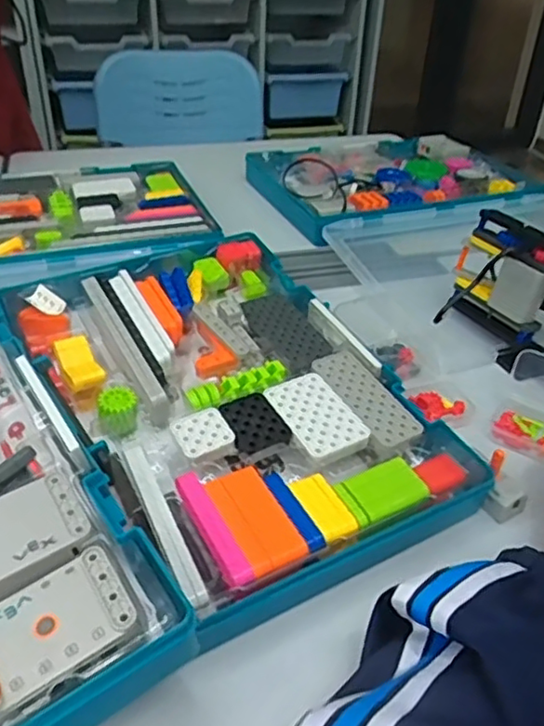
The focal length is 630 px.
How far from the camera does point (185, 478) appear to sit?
411 millimetres

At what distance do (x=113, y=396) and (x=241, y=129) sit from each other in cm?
121.8

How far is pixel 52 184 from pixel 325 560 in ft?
2.165

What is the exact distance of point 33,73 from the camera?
6.034ft

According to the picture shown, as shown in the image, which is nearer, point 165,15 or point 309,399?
point 309,399

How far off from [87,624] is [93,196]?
23.45 inches

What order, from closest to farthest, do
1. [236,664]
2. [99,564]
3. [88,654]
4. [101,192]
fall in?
[88,654], [99,564], [236,664], [101,192]

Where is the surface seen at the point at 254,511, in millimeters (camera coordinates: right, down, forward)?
(-11, 93, 396)

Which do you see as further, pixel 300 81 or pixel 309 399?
pixel 300 81

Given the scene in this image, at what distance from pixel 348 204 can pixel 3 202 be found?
0.421 m

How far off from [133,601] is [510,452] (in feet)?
1.082

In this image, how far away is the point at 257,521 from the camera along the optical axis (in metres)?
0.390

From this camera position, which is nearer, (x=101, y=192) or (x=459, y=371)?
(x=459, y=371)

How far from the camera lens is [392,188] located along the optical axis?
2.724 ft

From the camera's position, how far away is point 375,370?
50.7 centimetres

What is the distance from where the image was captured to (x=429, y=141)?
994mm

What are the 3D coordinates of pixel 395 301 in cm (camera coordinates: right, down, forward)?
(12.9, -6.4, 66.1)

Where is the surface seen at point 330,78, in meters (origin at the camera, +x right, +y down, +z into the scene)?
(0.199, -0.965, 2.128)

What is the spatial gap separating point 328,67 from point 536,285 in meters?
1.817

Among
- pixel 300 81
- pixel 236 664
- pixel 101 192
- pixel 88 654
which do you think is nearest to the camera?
pixel 88 654

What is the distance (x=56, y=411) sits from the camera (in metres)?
0.393

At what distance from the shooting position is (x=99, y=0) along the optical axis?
179.9 cm

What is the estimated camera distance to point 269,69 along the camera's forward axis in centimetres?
206.0
